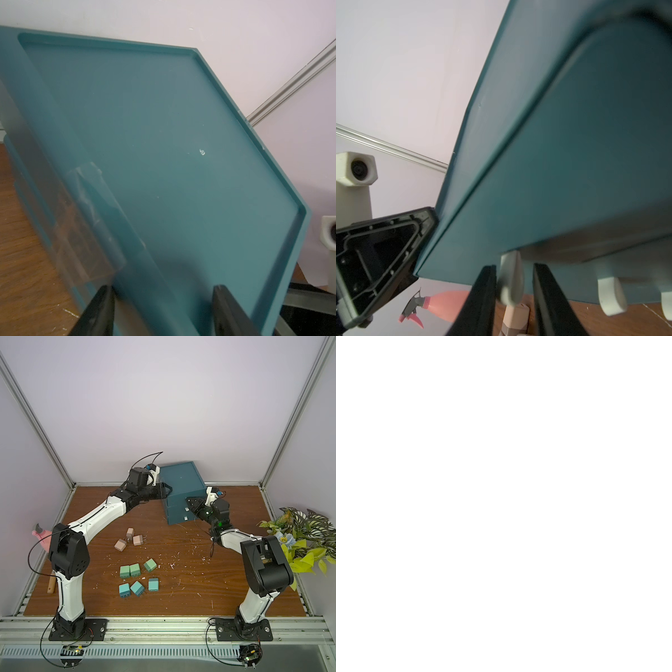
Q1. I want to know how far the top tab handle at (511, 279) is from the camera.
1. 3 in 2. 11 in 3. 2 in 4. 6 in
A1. 1. 3 in

